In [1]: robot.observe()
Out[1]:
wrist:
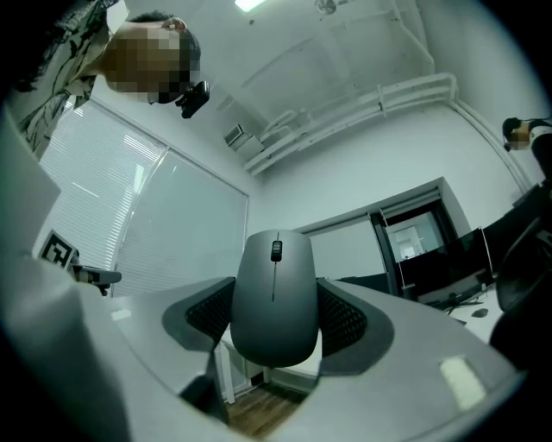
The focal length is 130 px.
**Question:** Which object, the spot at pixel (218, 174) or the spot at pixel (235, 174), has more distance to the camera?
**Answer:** The spot at pixel (235, 174).

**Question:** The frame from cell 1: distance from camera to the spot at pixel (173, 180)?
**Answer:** 101 centimetres.

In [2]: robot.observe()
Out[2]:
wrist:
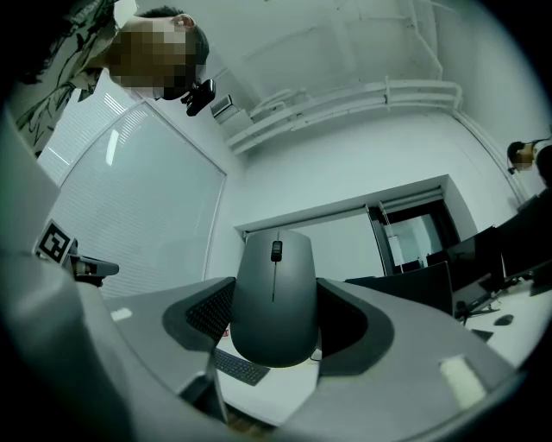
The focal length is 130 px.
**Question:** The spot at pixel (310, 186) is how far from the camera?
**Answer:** 117 centimetres.

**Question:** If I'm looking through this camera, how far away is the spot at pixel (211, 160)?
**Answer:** 126 centimetres.

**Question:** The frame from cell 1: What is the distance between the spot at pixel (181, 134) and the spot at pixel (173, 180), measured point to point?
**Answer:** 63 centimetres.

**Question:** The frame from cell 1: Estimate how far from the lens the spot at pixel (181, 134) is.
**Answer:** 114 centimetres.

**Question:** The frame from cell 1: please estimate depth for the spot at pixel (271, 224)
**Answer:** 172 centimetres.

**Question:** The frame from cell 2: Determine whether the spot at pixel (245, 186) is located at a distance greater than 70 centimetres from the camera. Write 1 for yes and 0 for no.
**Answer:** 1

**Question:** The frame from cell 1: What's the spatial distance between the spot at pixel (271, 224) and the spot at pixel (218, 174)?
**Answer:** 93 centimetres.

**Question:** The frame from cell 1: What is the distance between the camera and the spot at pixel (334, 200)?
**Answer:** 130 centimetres.

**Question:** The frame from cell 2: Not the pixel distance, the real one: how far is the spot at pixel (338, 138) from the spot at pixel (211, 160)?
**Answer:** 145 centimetres.

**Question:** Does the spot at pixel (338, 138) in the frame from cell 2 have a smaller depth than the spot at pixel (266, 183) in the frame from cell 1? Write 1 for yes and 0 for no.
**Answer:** 1

